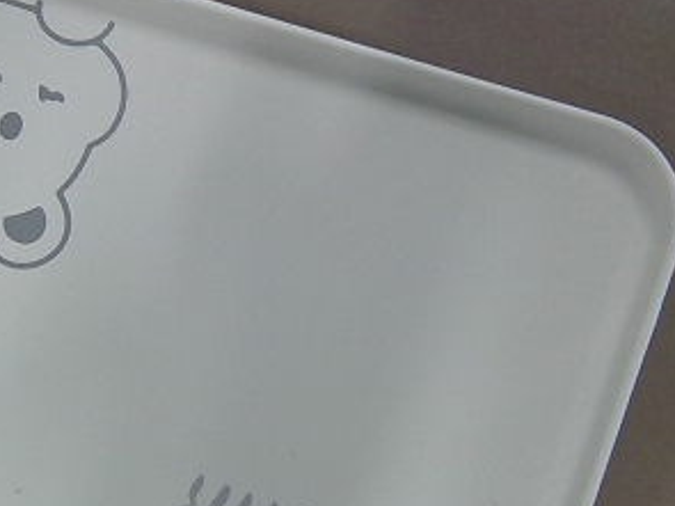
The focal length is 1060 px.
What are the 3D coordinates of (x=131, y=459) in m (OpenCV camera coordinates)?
(-0.069, 0.069, 0.348)

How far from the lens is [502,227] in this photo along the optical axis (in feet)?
1.145

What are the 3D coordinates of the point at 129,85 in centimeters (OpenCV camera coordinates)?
(-7.0, -5.7, 35.4)

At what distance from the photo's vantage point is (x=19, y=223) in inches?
13.86

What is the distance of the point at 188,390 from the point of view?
0.349m

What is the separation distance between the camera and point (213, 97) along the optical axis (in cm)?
35.3

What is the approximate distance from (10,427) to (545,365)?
0.584 feet

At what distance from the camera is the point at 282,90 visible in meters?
0.353

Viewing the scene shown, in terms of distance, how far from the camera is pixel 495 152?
0.350 meters

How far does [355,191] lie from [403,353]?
5.5 centimetres

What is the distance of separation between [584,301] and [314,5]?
13.0 cm

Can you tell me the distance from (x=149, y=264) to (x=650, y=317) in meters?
0.160

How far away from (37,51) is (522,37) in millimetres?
162

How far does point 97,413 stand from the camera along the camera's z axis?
1.143 feet

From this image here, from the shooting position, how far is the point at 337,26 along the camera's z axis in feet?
1.164

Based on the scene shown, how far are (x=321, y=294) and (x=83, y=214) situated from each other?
0.279 ft

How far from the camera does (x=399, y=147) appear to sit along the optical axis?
35.1cm

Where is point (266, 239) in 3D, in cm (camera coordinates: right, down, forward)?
(-2.4, -0.5, 35.1)
